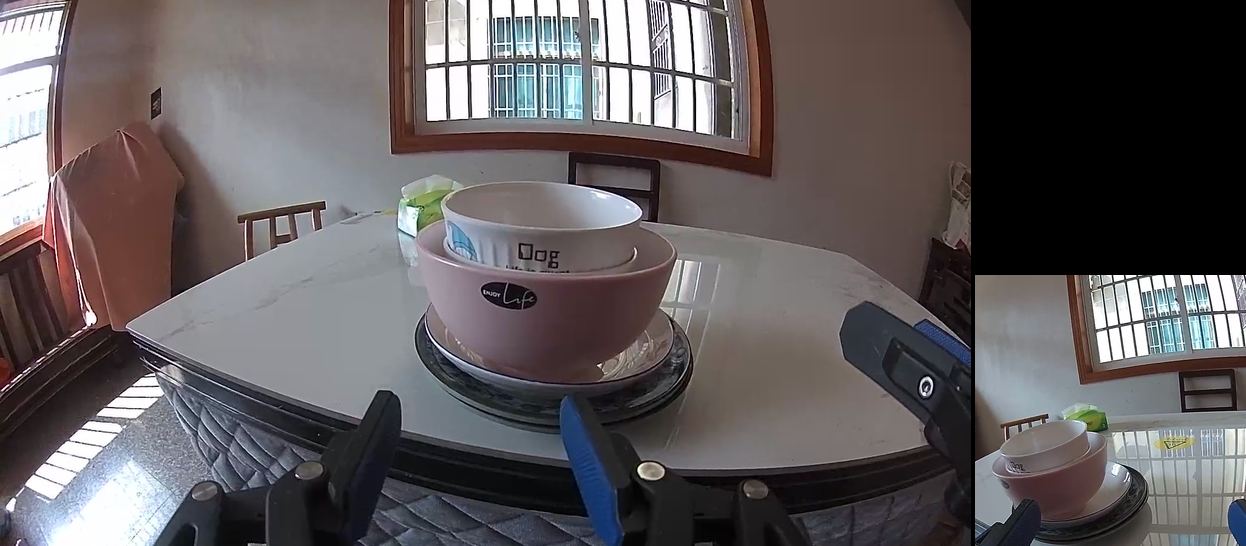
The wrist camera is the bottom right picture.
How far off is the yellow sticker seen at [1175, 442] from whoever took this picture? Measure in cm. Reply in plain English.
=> The yellow sticker seen at [1175, 442] sits 51.2 cm from the camera.
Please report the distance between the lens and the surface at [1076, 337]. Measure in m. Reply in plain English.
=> The z-distance from the camera to the surface at [1076, 337] is 1.543 m.
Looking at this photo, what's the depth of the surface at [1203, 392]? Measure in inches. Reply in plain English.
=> Relative to the camera, the surface at [1203, 392] sits at a depth of 49.2 in.
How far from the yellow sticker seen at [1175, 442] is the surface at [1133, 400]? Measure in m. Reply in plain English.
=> distance from the surface at [1133, 400] to the yellow sticker seen at [1175, 442] is roughly 0.969 m
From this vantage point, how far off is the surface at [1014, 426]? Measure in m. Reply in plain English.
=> Seen from the camera, the surface at [1014, 426] lies at a depth of 1.689 m.
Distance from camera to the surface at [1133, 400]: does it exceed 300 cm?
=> No
